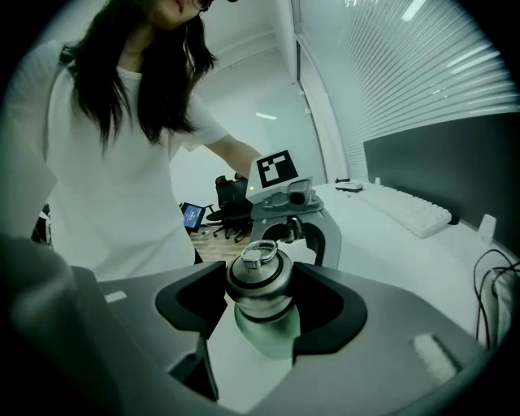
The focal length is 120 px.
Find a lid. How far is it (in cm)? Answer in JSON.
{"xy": [258, 265], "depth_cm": 8.7}
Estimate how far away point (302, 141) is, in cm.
181.3
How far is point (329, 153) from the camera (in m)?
1.496
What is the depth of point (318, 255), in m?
0.122
